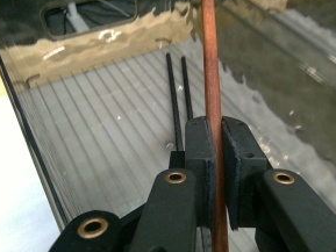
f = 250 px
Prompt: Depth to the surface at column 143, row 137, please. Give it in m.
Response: About 0.203 m from the camera.

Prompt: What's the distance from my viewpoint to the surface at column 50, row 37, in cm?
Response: It's 22.2 cm away.

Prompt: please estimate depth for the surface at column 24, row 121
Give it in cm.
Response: Roughly 11.9 cm from the viewpoint.

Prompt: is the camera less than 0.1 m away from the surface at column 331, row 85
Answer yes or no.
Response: No

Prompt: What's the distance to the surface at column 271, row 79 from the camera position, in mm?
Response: Looks like 178 mm.

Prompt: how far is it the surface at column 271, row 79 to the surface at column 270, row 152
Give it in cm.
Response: Best guess: 5.9 cm.

